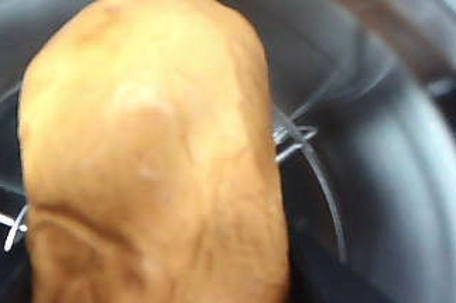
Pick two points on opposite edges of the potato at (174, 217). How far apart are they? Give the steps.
Real size ≈ 4.4 cm
Endpoints: (27, 234), (283, 205)
Size in the image = √((283 - 27)² + (234 - 205)²) = 258 px
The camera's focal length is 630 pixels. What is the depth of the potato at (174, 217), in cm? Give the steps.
Depth = focal length × real size / size in the image = 630 × 4.4 / 258 = 10.7 cm
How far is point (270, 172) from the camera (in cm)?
11.0
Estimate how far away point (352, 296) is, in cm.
9.3
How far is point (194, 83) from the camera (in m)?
0.11
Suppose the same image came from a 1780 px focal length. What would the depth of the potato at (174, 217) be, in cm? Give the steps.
Depth = focal length × real size / size in the image = 1780 × 4.4 / 258 = 30.4 cm
